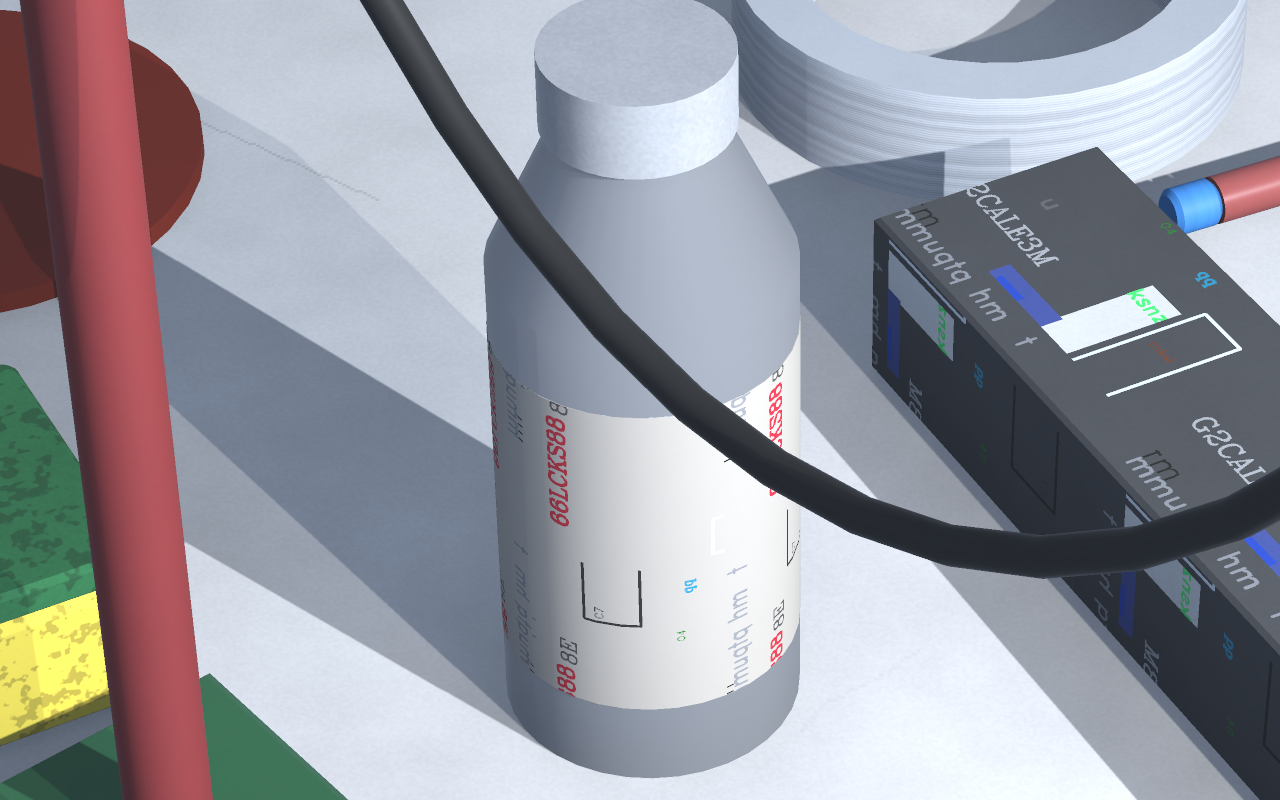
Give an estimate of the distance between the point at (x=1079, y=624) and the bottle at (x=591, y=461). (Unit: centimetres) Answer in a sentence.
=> Measured point to point, the point at (x=1079, y=624) and the bottle at (x=591, y=461) are 10.8 cm apart.
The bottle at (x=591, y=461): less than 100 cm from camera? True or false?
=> true
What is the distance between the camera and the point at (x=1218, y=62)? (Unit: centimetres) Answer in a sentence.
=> The camera sees the point at (x=1218, y=62) at a depth of 85.1 cm.
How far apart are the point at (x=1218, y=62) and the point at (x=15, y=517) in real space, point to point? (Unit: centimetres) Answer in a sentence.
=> Between the point at (x=1218, y=62) and the point at (x=15, y=517), the distance is 25.5 cm.
